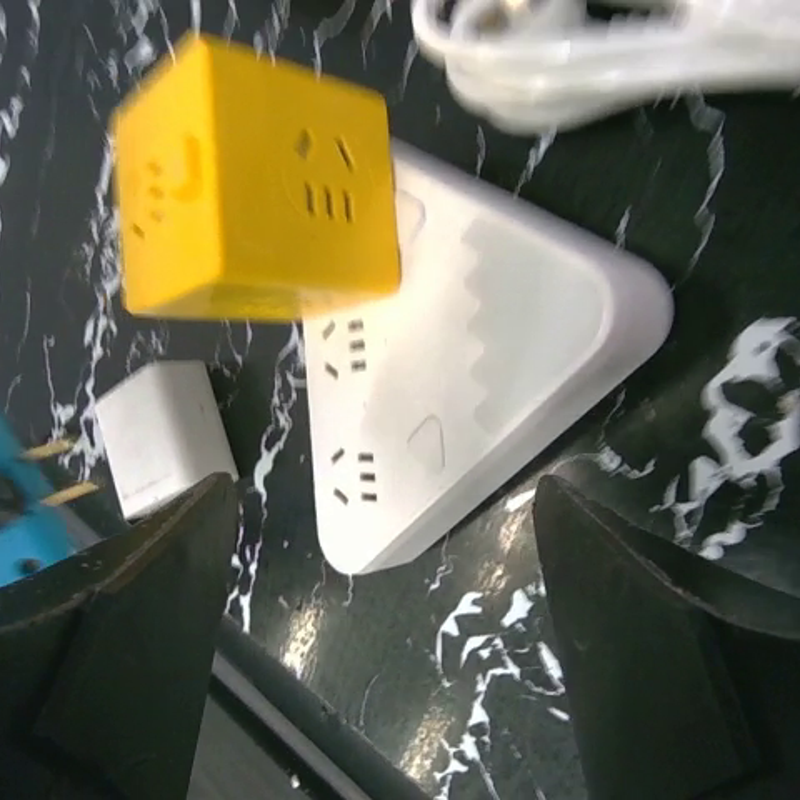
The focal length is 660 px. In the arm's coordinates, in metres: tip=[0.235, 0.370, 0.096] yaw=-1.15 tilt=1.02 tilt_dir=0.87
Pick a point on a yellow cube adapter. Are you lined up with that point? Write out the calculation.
Yellow cube adapter: at (255, 174)
Where the gripper would land if it went straight down: (472, 476)
Error right in the picture: about -0.030 m
Error up in the picture: about 0.076 m
Picture right, in the arm's axes = (cos(yaw), sin(yaw)) = (cos(-1.15), sin(-1.15)) = (0.408, -0.913)
Picture up, in the arm's axes = (-sin(yaw), cos(yaw)) = (0.913, 0.408)
Move = error right * picture right + error up * picture up = -0.030 * (0.408, -0.913) + 0.076 * (0.913, 0.408) = (0.057, 0.058) m
New position = tip + move = (0.235, 0.370) + (0.057, 0.058) = (0.292, 0.428) m
Length of the move = sqrt(0.057^2 + 0.058^2) = 0.081 m
Lined up (within 0.02 m)? 0.081 >= 0.02, so no
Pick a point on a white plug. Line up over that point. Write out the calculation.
White plug: at (159, 417)
Where the gripper would land if it went straight down: (472, 476)
Error right in the picture: about -0.152 m
Error up in the picture: about 0.016 m
Picture right, in the arm's axes = (cos(yaw), sin(yaw)) = (cos(-1.15), sin(-1.15)) = (0.408, -0.913)
Picture up, in the arm's axes = (-sin(yaw), cos(yaw)) = (0.913, 0.408)
Move = error right * picture right + error up * picture up = -0.152 * (0.408, -0.913) + 0.016 * (0.913, 0.408) = (-0.047, 0.145) m
New position = tip + move = (0.235, 0.370) + (-0.047, 0.145) = (0.188, 0.515) m
Length of the move = sqrt((-0.047)^2 + 0.145^2) = 0.152 m
Lined up already (within 0.02 m)? 0.152 >= 0.02, so no
